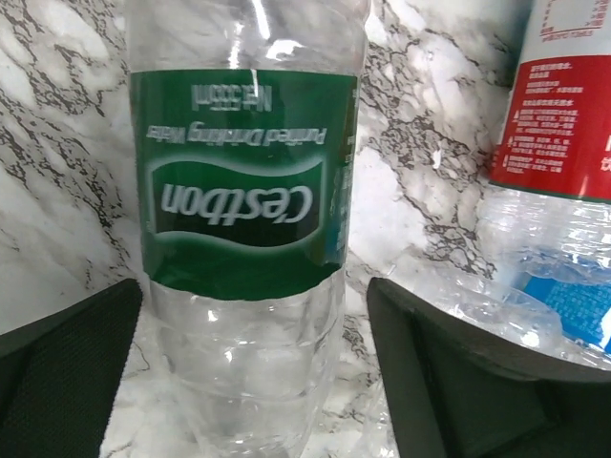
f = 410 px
<question>What distance is there between the spot at pixel column 50, row 425 and the red-labelled bottle located at column 599, row 125 (cm)?</question>
<answer>Best guess: 20.2 centimeters.</answer>
<question>What's the as-the-crow-flies distance from the spot at pixel column 498, row 425 to the spot at pixel column 21, row 155 (cm)?</question>
<answer>roughly 14.2 centimeters</answer>
<question>Tell me which of the red-labelled bottle located at column 599, row 125 and the spot at pixel column 21, row 155 is more distant from the lens.</question>
<answer>I'd go with the red-labelled bottle located at column 599, row 125.</answer>
<question>The spot at pixel column 62, row 237 or the spot at pixel column 50, row 425, farther from camera?</question>
<answer>The spot at pixel column 62, row 237 is further away.</answer>
<question>how far is it the spot at pixel column 463, row 410 to the spot at pixel column 370, row 201
Use cm.</question>
<answer>roughly 12.0 centimeters</answer>
<question>From this vantage point, how far off is the spot at pixel column 49, row 296 (cm)?</question>
<answer>Estimated at 13.6 centimeters.</answer>
<question>Say the depth of the spot at pixel column 463, row 410. Use cm.</question>
<answer>8.0 centimeters.</answer>
<question>How far is the spot at pixel column 370, row 201 from where the picture was taken (cm)?</question>
<answer>I'd say 19.0 centimeters.</answer>
